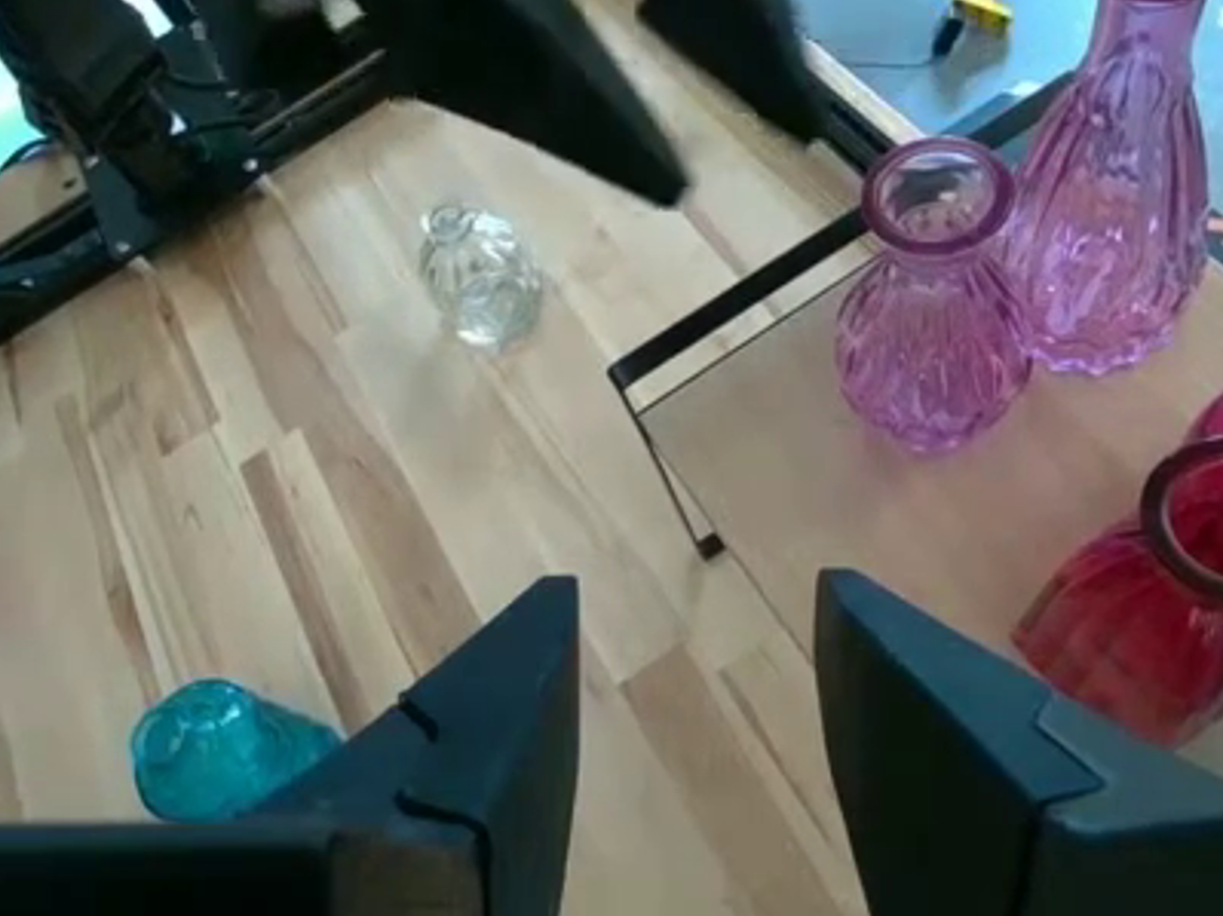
Operator: If something struck the tall pink vase near (1108, 258) on its left as seen in the photo, would the tall pink vase near (1108, 258) move toward the middle or the edge of the frame?
Robot: the edge
Operator: Relative to the tall pink vase near (1108, 258), is steering to the left a move toward or away from it?
Robot: away from
